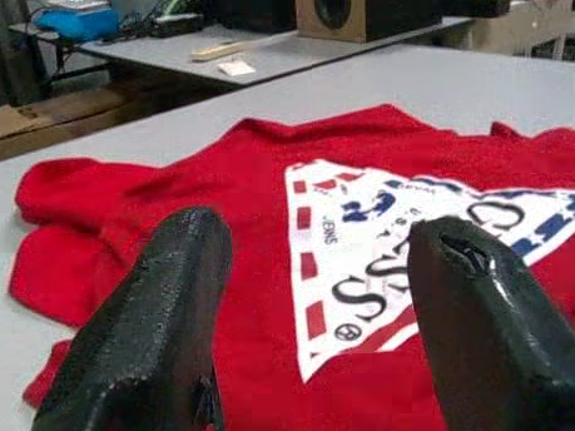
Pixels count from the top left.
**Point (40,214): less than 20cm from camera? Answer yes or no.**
No

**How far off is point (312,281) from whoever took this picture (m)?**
The depth of point (312,281) is 0.309m.

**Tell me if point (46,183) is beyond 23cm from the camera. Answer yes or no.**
Yes

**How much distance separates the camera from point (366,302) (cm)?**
Point (366,302) appears at a camera distance of 28.9cm.

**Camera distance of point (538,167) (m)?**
Point (538,167) sits 0.396m from the camera.

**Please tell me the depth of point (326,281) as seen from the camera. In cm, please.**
Relative to the camera, point (326,281) sits at a depth of 30.8cm.

